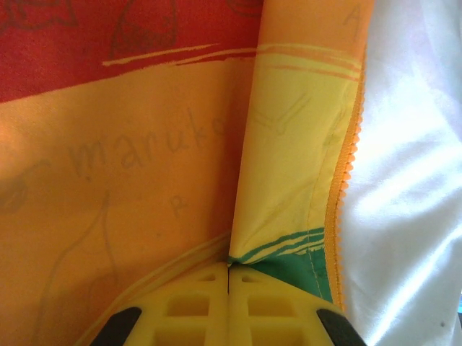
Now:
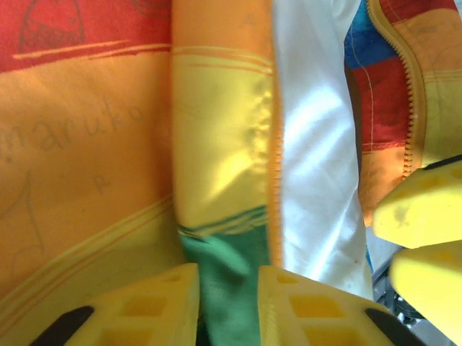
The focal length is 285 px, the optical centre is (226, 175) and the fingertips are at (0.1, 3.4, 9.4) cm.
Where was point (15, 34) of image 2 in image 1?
[107, 38]
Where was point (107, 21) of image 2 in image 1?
[200, 23]
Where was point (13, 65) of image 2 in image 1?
[101, 74]
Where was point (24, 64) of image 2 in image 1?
[112, 72]
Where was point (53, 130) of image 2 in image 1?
[135, 146]
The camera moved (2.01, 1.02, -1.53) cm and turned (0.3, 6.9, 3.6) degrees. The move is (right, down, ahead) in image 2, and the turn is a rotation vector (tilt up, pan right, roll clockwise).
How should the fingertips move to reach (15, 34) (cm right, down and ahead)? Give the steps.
Match in image 1: (107, 38)
Lens distortion: small
With the camera's turn undone = (107, 38) rotated by (-0.3, -6.9, -3.6) degrees = (56, 41)
Shift in x = 56 - 15 = 41 px
Pixels from centre = 56 - 226 = -170 px
Depth = (focal length × move right - pixels from centre × move ahead) / shift = (285 × 2.01 - (-170) × (-1.53)) / 41 = (572.85 - 260.1) / 41 = 312.75 / 41 = 7.6 cm
Right of the camera = (x - centre x) × depth / focal length = (15 - 226) × 7.6 / 285 = -5.6 cm
Down from the camera = (y - centre y) × depth / focal length = (34 - 175) × 7.6 / 285 = -3.8 cm
From the fingertips = (right, down, depth) - fingertips = (-5.6, -3.8, 7.6) - (0.1, 3.4, 9.4) = (-5.7, -7.2, -1.8) cm
Would the fingertips close on that exact spot? no
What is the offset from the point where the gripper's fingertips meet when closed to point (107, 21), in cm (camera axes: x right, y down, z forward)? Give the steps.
Match in image 1: (200, 23)
Lens distortion: small
With the camera's turn undone = (200, 23) rotated by (-0.3, -6.9, -3.6) degrees = (155, 25)
Shift in x = 155 - 107 = 48 px
Pixels from centre = 155 - 226 = -71 px
Depth = (focal length × move right - pixels from centre × move ahead) / shift = (285 × 2.01 - (-71) × (-1.53)) / 48 = (572.85 - 108.63) / 48 = 464.22 / 48 = 9.7 cm
Right of the camera = (x - centre x) × depth / focal length = (107 - 226) × 9.7 / 285 = -4.1 cm
Down from the camera = (y - centre y) × depth / focal length = (21 - 175) × 9.7 / 285 = -5.2 cm
From the fingertips = (right, down, depth) - fingertips = (-4.1, -5.2, 9.7) - (0.1, 3.4, 9.4) = (-4.2, -8.6, 0.3) cm
Would the fingertips close on that exact spot? no
